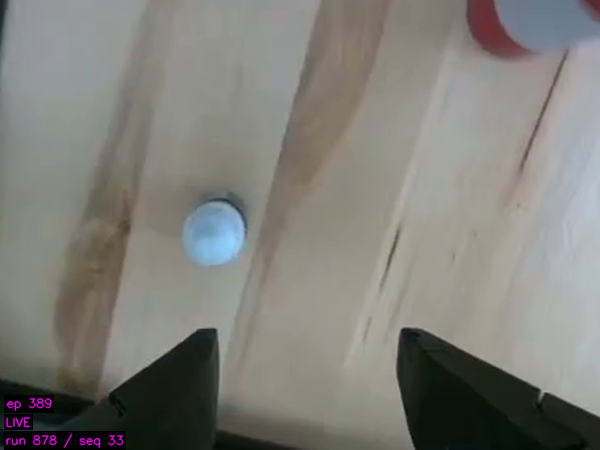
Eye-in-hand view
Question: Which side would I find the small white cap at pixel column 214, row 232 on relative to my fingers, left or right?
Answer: left

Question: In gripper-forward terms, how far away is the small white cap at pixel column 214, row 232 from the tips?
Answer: 50mm

